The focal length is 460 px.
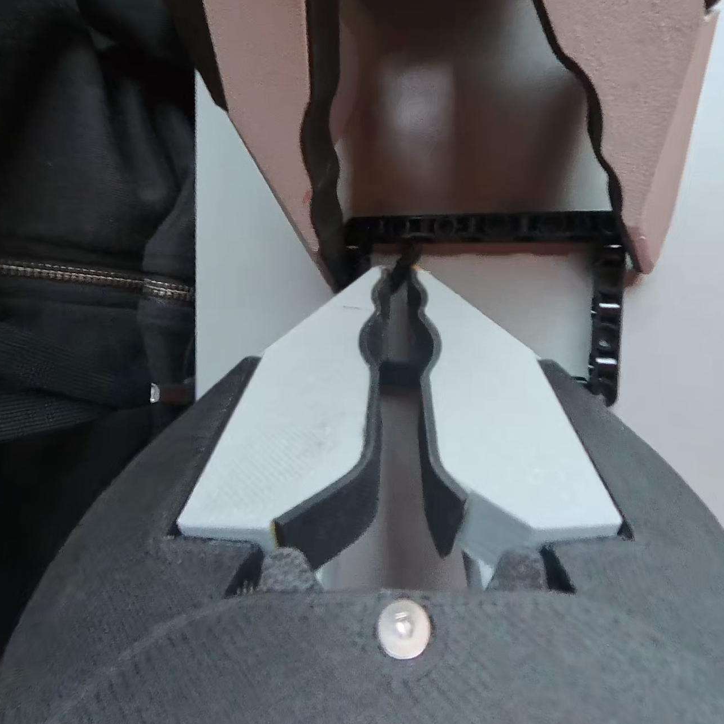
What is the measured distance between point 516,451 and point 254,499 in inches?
1.65

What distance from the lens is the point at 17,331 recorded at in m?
0.156

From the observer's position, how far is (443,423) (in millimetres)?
81

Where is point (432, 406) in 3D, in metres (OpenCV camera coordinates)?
(0.014, 0.008, 0.085)

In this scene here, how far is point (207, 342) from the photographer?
0.189 m

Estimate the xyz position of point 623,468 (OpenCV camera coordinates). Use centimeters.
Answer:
(4.2, 1.7, 7.1)

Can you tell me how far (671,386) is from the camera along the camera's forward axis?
12.2cm

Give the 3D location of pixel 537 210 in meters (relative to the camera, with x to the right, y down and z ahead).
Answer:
(0.056, -0.048, 0.133)

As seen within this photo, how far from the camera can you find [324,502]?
70 mm

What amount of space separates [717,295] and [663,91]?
6.3 cm

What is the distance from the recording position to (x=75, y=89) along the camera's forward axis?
0.604 ft

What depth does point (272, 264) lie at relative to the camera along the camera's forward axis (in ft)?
0.574

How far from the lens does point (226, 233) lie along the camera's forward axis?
0.601ft

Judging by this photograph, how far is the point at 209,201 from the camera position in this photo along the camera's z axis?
18.6 cm
